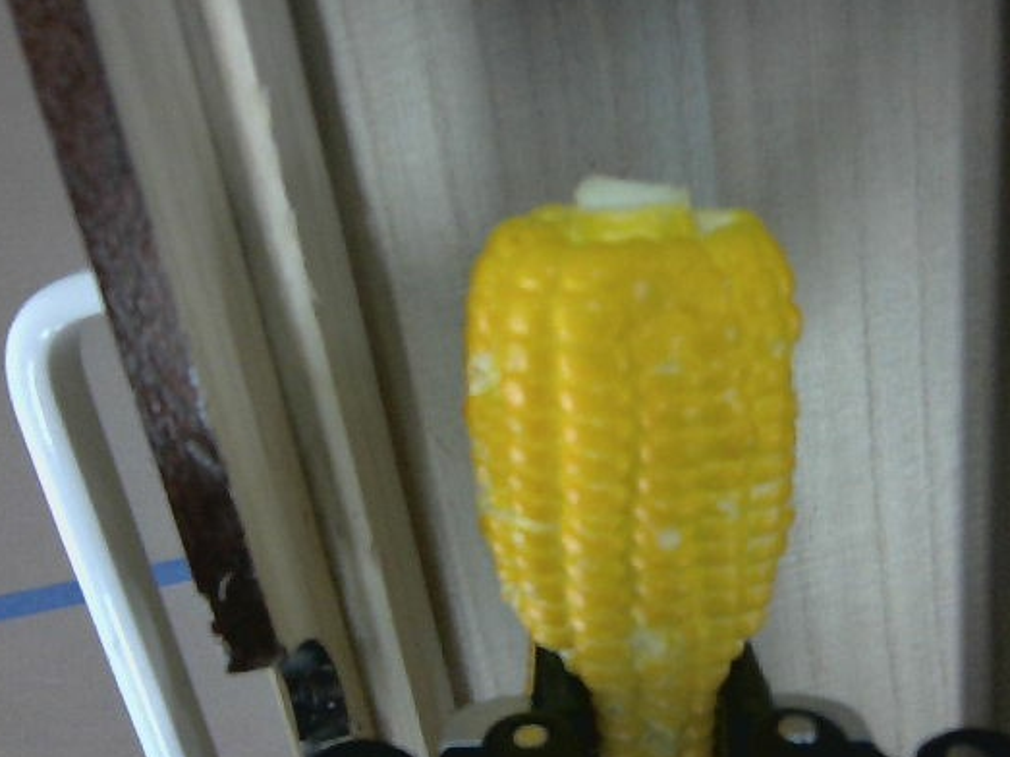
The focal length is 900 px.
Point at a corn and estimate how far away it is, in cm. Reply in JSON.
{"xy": [632, 333], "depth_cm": 10.6}
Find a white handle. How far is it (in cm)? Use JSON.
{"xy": [53, 402], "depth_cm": 15.0}
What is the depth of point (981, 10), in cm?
18.4
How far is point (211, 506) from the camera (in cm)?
12.4
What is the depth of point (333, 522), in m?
0.162
